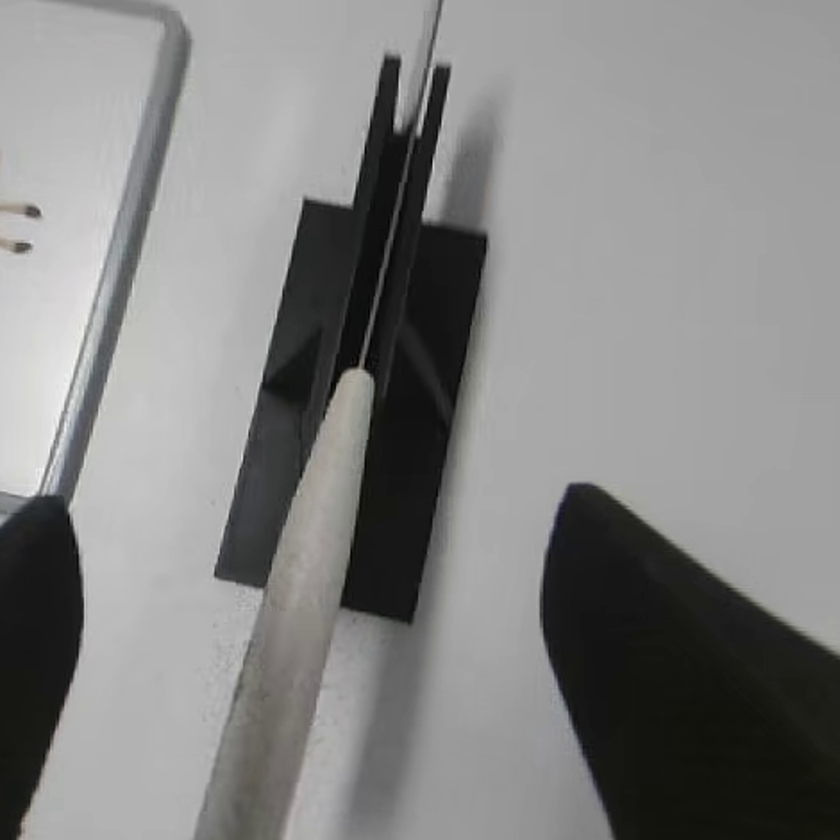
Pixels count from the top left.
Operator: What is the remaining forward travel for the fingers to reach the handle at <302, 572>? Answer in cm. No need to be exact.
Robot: 6 cm
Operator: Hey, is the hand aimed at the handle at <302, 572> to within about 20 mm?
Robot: nope
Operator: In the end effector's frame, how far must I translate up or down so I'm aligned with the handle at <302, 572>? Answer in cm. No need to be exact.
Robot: down 5 cm
